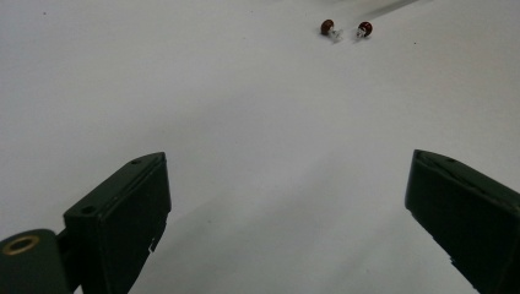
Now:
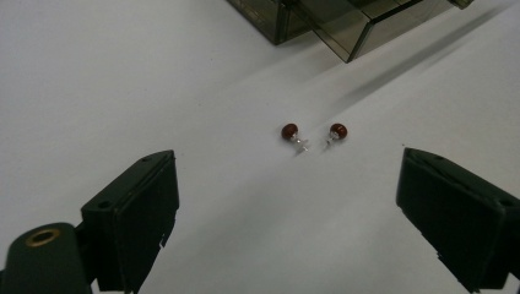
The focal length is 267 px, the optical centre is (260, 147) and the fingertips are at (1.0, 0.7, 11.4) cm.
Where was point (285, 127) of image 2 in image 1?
[323, 22]
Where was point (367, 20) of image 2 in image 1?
out of view
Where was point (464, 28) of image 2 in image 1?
out of view
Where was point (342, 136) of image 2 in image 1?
[368, 32]
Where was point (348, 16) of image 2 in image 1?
out of view
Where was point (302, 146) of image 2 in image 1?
[337, 36]
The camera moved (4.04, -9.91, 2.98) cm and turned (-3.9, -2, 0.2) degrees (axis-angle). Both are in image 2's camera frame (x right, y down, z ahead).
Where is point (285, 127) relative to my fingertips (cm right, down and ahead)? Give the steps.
Match in image 1: (323, 22)
Lens distortion: small
Without the rotation = (323, 22) rotated by (3.9, 2, -0.2) degrees = (335, -2)
Shift in y = -2 - 127 = -129 px
Pixels from centre = -2 - 147 = -149 px
Depth = (focal length * move down - pixels from centre * move ahead) / shift = (267 * (-9.91) - (-149) * 2.98) / (-129) = (-2645.97 - (-444.02)) / (-129) = -2201.95 / (-129) = 17.1 cm
Right of the camera = (x - centre x) * depth / focal length = (285 - 260) * 17.1 / 267 = 1.6 cm
Down from the camera = (y - centre y) * depth / focal length = (127 - 147) * 17.1 / 267 = -1.3 cm
Offset = (right, down, depth) - fingertips = (1.6, -1.3, 17.1) - (1.0, 0.7, 11.4) = (0.6, -2.0, 5.7) cm
Between the fingers? no
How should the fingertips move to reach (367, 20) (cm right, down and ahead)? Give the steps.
Match in image 1: out of view, so can't triangulate
Depth by eye: about 14.2 cm
Right of the camera = (x - centre x) * depth / focal length = (367 - 260) * 14.2 / 267 = 5.7 cm
Down from the camera = (y - centre y) * depth / focal length = (20 - 147) * 14.2 / 267 = -6.8 cm
Offset = (right, down, depth) - fingertips = (5.7, -6.8, 14.2) - (1.0, 0.7, 11.4) = (4.7, -7.5, 2.8) cm
Between the fingers? no
